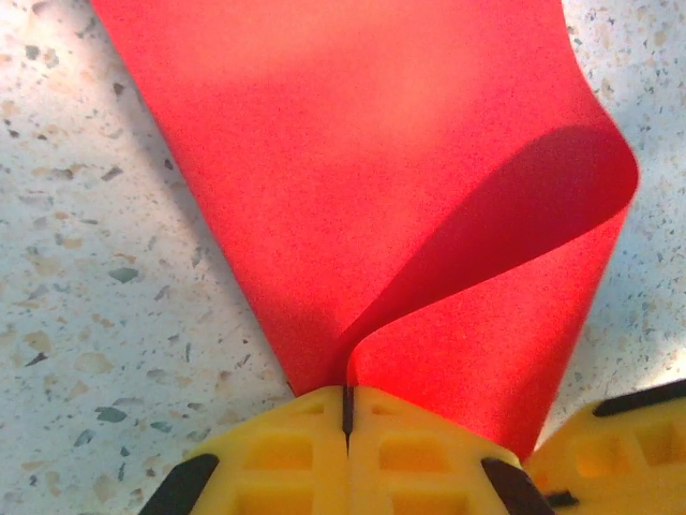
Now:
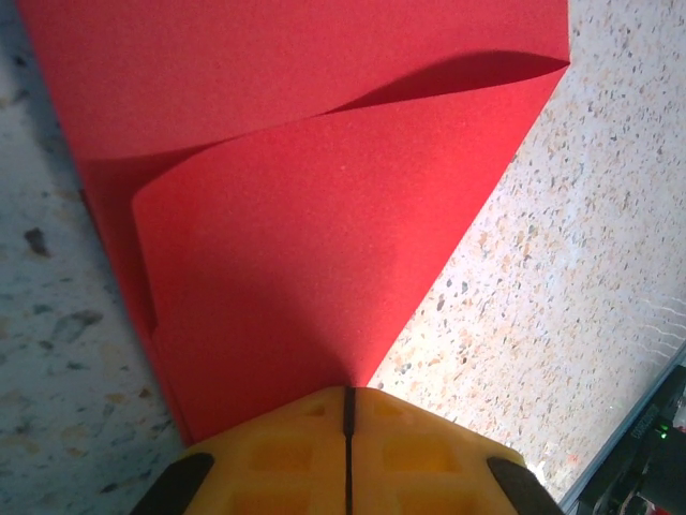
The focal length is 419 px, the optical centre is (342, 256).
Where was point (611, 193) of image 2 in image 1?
out of view
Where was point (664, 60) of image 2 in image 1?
out of view
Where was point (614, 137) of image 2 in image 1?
out of view
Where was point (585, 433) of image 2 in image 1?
out of view
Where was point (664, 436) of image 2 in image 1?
out of view
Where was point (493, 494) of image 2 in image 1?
on the gripper
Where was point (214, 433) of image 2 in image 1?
on the gripper
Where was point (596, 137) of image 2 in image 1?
out of view
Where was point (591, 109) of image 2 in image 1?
out of view
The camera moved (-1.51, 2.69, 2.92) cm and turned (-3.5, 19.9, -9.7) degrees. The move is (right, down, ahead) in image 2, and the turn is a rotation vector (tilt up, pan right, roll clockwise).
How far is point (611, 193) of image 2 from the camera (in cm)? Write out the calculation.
Same point in image 1: out of view, so can't triangulate
Estimated depth: about 16.1 cm
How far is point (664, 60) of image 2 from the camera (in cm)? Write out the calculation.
Same point in image 1: out of view, so can't triangulate
Estimated depth: about 15.5 cm
